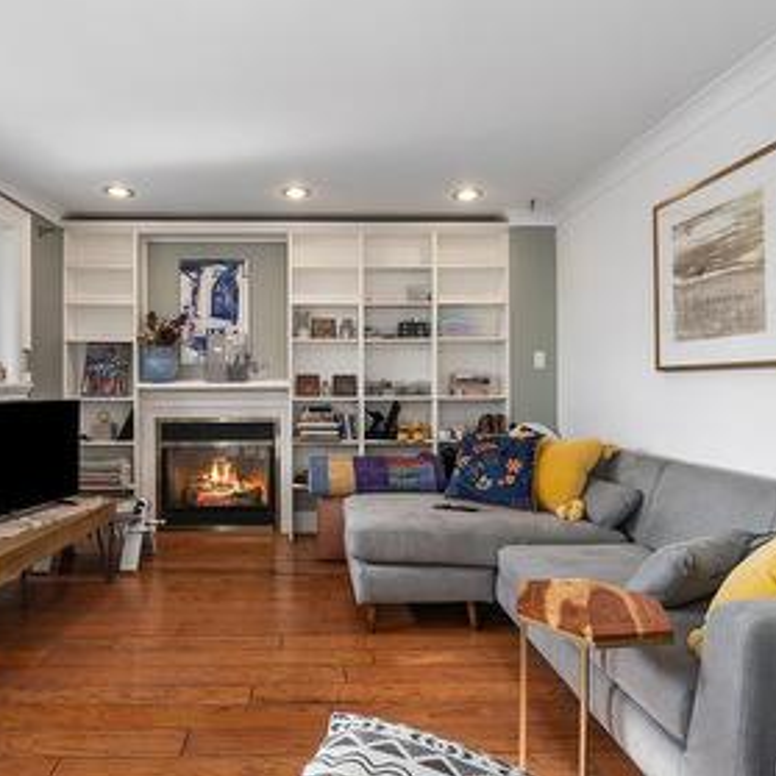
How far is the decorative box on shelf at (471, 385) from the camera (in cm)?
477.0
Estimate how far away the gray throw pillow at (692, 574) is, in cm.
180.8
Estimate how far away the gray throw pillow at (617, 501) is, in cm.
300.8
